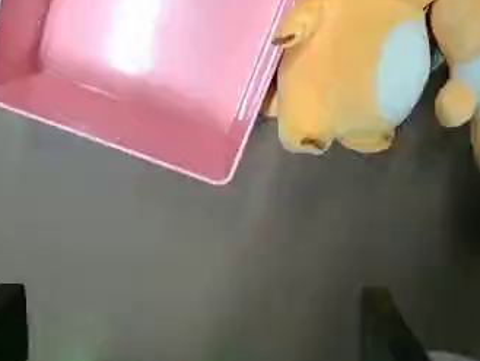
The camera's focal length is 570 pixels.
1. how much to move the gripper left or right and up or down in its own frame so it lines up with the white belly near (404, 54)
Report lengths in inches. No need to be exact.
It's 6in to the right and 2in up in the gripper's frame.
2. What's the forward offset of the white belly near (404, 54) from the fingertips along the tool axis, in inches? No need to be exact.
Roughly 12in.
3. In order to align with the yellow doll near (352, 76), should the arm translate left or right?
Right, no doubt.
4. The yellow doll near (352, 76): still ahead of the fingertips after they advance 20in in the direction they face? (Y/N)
N
